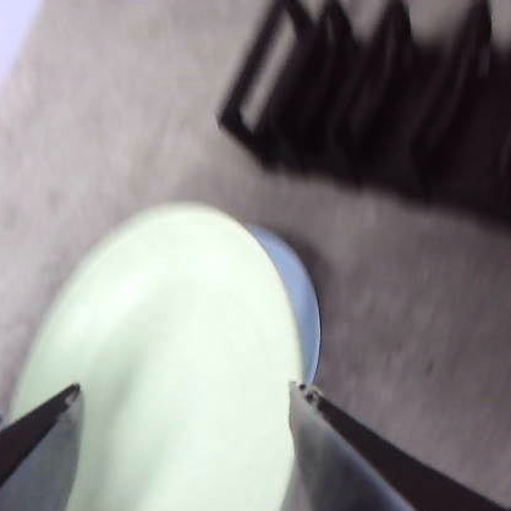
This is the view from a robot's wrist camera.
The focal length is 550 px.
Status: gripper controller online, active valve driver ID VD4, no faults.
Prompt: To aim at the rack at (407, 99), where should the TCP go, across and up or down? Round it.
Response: right: 16 centimetres, up: 6 centimetres

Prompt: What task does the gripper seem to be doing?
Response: It seems to be picking up or handling a plate, perhaps to place it in the rack.

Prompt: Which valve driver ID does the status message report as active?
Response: VD4

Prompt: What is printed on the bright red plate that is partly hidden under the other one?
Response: The partly hidden plate is blue, not red, and no print is visible on it.

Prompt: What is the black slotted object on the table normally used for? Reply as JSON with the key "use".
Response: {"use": "holding dishes upright"}

